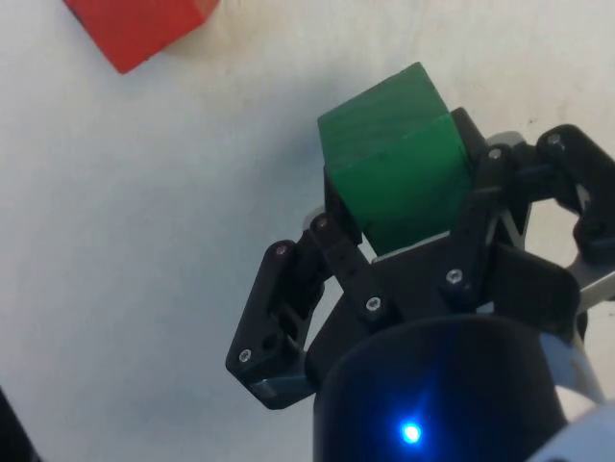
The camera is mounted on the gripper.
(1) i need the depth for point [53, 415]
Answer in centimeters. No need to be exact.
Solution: about 47cm
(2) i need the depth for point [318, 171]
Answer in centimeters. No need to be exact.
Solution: about 35cm
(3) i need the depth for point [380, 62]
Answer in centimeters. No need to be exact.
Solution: about 31cm
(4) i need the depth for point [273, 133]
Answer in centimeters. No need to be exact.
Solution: about 33cm
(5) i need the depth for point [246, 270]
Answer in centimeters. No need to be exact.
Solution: about 39cm
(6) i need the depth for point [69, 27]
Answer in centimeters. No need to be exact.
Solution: about 30cm
